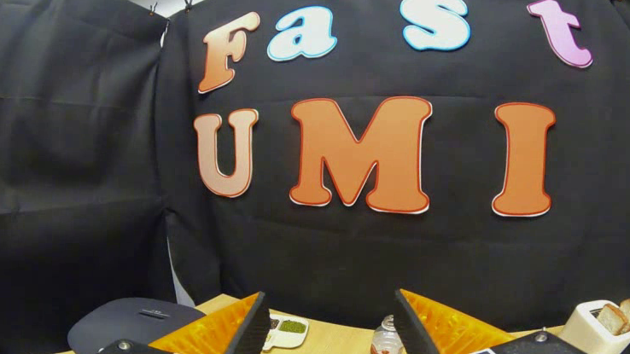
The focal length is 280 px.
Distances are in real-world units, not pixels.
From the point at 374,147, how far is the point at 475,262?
0.399 meters

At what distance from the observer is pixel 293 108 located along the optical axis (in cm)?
74.7

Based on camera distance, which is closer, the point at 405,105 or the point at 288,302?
the point at 405,105

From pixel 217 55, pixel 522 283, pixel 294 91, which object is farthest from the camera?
pixel 217 55

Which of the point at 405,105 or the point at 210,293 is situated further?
the point at 210,293

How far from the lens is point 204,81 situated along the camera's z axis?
3.023 feet

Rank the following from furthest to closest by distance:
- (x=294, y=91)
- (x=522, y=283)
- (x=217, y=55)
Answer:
(x=217, y=55)
(x=294, y=91)
(x=522, y=283)

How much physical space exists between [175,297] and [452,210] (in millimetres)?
1167

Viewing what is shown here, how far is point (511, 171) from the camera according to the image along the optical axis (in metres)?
0.508

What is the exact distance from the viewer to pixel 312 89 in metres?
0.726

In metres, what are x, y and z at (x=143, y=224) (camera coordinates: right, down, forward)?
(-0.763, 0.241, 1.035)

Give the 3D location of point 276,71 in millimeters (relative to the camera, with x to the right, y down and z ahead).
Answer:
(-122, -368, 783)

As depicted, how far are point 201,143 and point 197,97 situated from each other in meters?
0.210

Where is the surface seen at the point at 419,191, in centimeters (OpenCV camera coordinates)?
(23.9, 3.8, 59.6)

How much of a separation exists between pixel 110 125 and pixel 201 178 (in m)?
0.497

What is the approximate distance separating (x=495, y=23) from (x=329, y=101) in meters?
0.558

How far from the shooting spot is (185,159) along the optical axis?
100.8 centimetres

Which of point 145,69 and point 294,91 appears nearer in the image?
point 294,91

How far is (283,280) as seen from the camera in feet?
2.504

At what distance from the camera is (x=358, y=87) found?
666 millimetres

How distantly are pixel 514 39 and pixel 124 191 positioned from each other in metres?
1.546

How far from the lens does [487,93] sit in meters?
0.535

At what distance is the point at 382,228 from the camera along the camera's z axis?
0.634m
